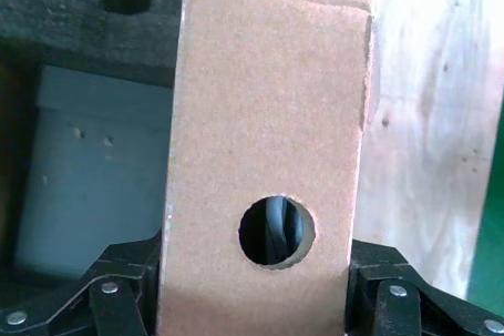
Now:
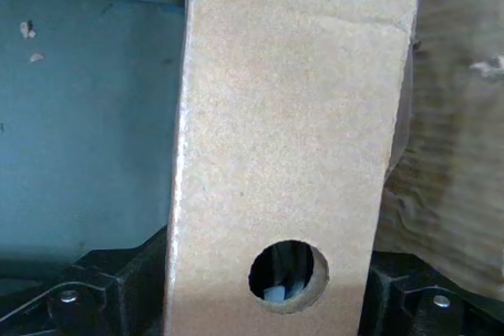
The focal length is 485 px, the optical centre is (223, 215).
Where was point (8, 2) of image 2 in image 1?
[98, 126]
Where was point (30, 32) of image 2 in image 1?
[109, 143]
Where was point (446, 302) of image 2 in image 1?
on the gripper
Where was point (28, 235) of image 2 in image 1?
[89, 266]
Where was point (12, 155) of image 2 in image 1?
[87, 214]
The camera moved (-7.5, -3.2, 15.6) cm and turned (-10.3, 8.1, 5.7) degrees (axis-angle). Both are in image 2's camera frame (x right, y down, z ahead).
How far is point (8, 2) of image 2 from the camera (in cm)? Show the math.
In image 1: (98, 126)
Lens distortion: small
With the camera's turn undone = (98, 126) rotated by (10.3, -8.1, -5.7) degrees = (-1, 43)
Shift in y = 43 - 2 = 41 px
Pixels from centre = 43 - 215 = -172 px
Depth = (focal length · move down - pixels from centre · move ahead) / shift = (485 · (-3.2) - (-172) · 15.6) / 41 = (-1552 - (-2683.2)) / 41 = 1131.2 / 41 = 27.6 cm
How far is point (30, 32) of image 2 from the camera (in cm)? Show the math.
In image 1: (109, 143)
Lens distortion: small
With the camera's turn undone = (109, 143) rotated by (10.3, -8.1, -5.7) degrees = (15, 61)
Shift in y = 61 - 32 = 29 px
Pixels from centre = 61 - 215 = -154 px
Depth = (focal length · move down - pixels from centre · move ahead) / shift = (485 · (-3.2) - (-154) · 15.6) / 29 = (-1552 - (-2402.4)) / 29 = 850.4 / 29 = 29.3 cm
